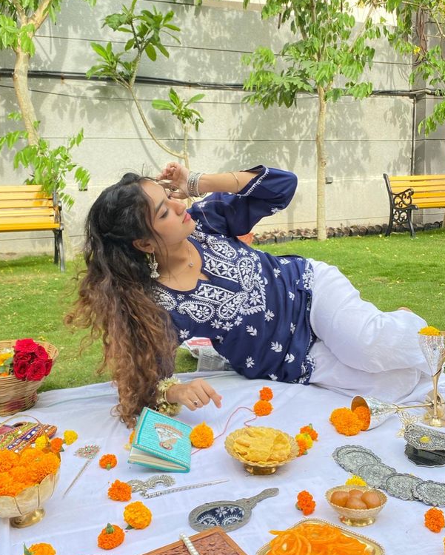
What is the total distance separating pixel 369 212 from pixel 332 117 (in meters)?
0.34

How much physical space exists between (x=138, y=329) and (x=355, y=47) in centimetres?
103

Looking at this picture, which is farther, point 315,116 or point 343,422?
point 315,116

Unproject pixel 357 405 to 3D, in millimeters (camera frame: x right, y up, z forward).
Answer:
(323, -308, 1305)

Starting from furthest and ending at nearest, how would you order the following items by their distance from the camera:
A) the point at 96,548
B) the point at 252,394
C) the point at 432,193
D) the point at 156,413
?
the point at 432,193
the point at 252,394
the point at 156,413
the point at 96,548

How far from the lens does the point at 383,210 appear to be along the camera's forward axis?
1767 millimetres

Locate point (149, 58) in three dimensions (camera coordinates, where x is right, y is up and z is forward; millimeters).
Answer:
(-199, 602, 1531)

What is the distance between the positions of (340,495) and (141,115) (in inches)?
42.3

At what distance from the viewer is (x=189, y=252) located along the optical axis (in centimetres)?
137

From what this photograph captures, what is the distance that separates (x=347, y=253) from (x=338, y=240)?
0.06 m

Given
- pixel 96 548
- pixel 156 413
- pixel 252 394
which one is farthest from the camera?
pixel 252 394

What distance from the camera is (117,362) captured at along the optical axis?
1.28 metres

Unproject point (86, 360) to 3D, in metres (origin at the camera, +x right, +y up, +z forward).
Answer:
(-0.42, -0.25, 1.67)

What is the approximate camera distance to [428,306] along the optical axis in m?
1.57

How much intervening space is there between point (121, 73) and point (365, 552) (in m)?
1.28

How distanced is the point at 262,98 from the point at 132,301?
685mm

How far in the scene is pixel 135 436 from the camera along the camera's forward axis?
114 centimetres

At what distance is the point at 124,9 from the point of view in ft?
4.98

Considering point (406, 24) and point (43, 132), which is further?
point (406, 24)

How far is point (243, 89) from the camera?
1.59m

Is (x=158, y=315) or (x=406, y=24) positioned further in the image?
(x=406, y=24)

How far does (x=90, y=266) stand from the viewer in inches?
51.0

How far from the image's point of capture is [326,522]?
872mm
